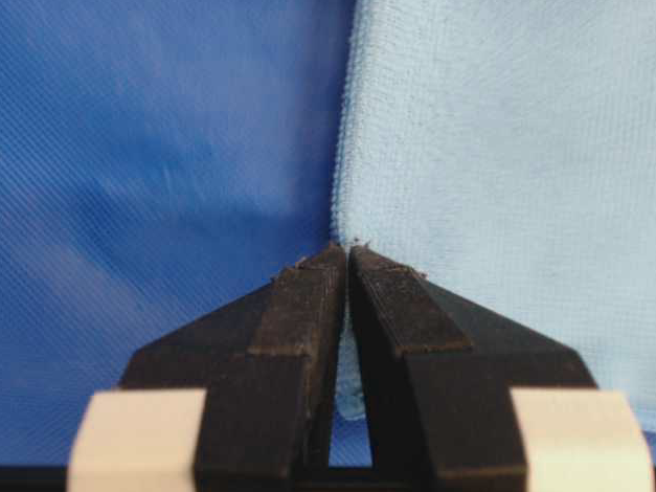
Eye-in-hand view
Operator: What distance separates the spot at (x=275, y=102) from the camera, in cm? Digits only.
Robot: 16
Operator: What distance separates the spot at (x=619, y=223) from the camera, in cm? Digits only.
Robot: 18
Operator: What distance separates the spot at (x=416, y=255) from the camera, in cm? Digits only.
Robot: 17
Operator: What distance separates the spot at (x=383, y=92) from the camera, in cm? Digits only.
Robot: 17
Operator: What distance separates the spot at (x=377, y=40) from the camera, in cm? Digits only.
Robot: 17
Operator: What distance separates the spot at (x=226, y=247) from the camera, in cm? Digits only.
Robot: 16
